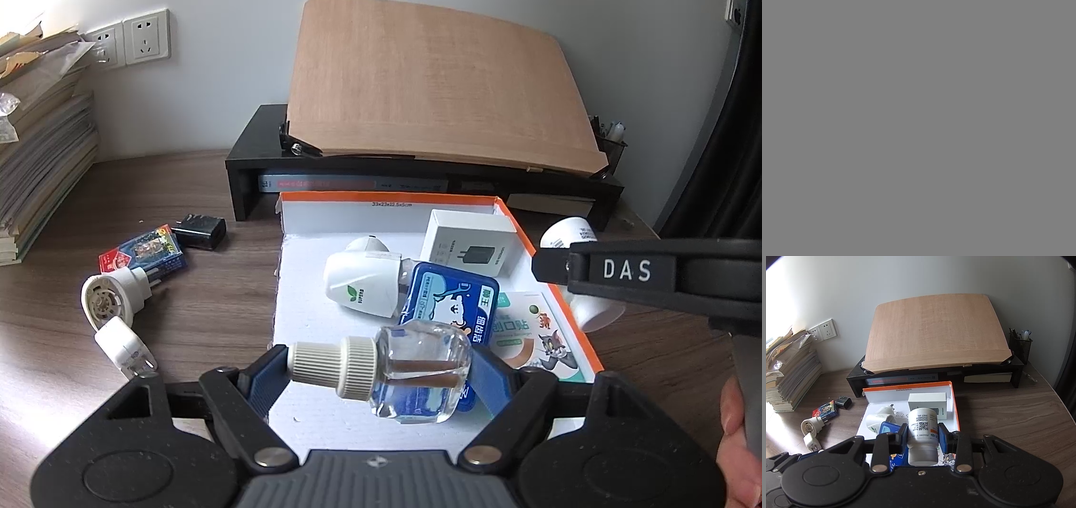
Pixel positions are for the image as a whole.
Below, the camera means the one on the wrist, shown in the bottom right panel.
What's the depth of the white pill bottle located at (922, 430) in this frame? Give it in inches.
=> 4.8 in
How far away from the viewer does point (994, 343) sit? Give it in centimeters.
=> 32.7 cm
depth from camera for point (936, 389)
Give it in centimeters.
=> 34.5 cm
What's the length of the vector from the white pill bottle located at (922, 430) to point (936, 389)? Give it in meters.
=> 0.230 m
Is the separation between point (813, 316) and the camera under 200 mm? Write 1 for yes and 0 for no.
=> 0
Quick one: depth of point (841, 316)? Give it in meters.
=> 0.463 m
